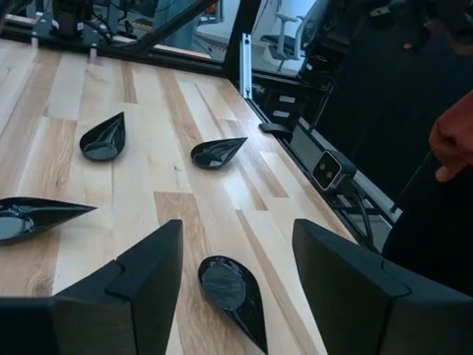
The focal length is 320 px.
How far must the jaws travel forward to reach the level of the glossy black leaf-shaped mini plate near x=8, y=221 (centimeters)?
13.2

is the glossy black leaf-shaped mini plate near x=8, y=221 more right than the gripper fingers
No

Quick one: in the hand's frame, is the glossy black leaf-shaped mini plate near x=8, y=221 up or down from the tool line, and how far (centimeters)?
down 6.3

